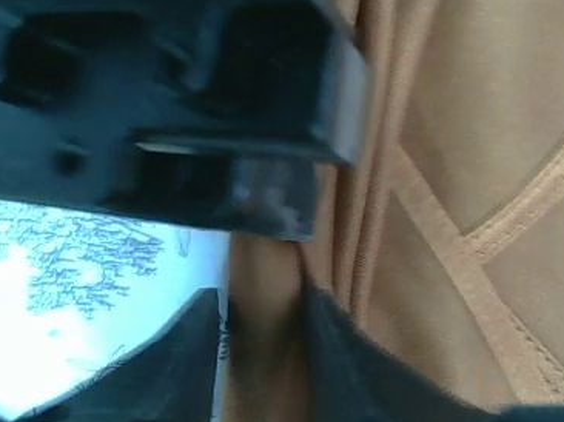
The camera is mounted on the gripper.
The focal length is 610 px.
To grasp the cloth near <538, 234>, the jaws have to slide right.
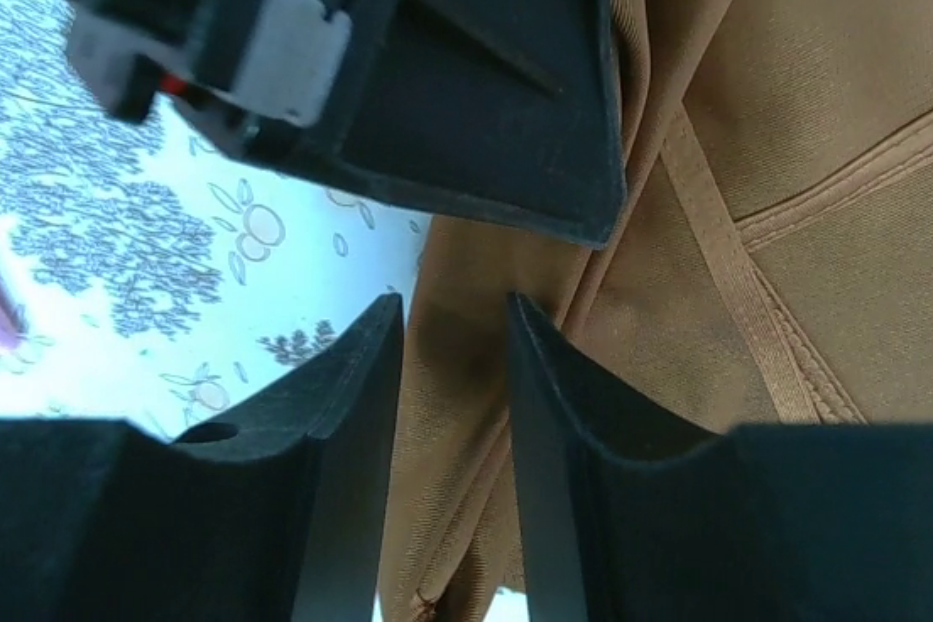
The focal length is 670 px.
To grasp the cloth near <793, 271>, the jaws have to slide right.
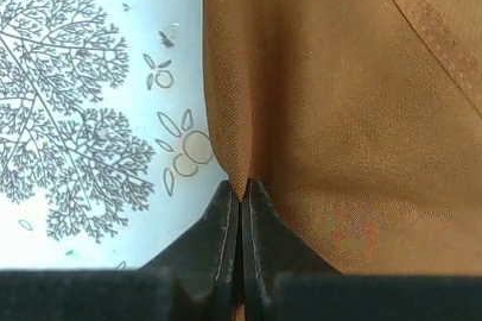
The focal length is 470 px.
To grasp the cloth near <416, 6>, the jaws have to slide right.
